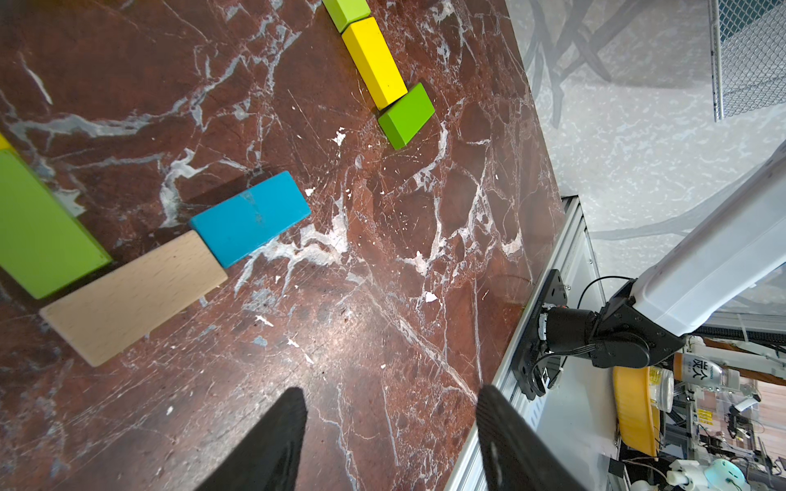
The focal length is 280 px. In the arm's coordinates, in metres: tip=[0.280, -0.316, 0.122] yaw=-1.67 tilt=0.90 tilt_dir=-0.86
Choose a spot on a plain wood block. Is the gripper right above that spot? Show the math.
Plain wood block: pixel (132, 298)
Spot straight below the gripper: (280, 347)
Gap right in the image ~ -0.073 m
Gap up in the image ~ 0.032 m
Image right, in the arm's axes = (cos(yaw), sin(yaw)) = (cos(-1.67), sin(-1.67)) = (-0.099, -0.995)
Image up, in the arm's axes = (-sin(yaw), cos(yaw)) = (0.995, -0.099)
Move = gap right * image right + gap up * image up = -0.073 * (-0.099, -0.995) + 0.032 * (0.995, -0.099) = (0.039, 0.069) m
New position = tip + move = (0.280, -0.316) + (0.039, 0.069) = (0.319, -0.247) m
Length of the move = sqrt(0.039**2 + 0.069**2) = 0.079 m
Lined up (within 0.02 m)? 0.079 >= 0.02, so no
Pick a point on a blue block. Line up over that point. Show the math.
Blue block: pixel (251, 217)
Spot straight below the gripper: (280, 347)
Gap right in the image ~ -0.026 m
Gap up in the image ~ 0.073 m
Image right, in the arm's axes = (cos(yaw), sin(yaw)) = (cos(-1.67), sin(-1.67)) = (-0.099, -0.995)
Image up, in the arm's axes = (-sin(yaw), cos(yaw)) = (0.995, -0.099)
Move = gap right * image right + gap up * image up = -0.026 * (-0.099, -0.995) + 0.073 * (0.995, -0.099) = (0.075, 0.019) m
New position = tip + move = (0.280, -0.316) + (0.075, 0.019) = (0.355, -0.297) m
Length of the move = sqrt(0.075**2 + 0.019**2) = 0.077 m
Lined up to begin with (within 0.02 m)? 0.077 >= 0.02, so no
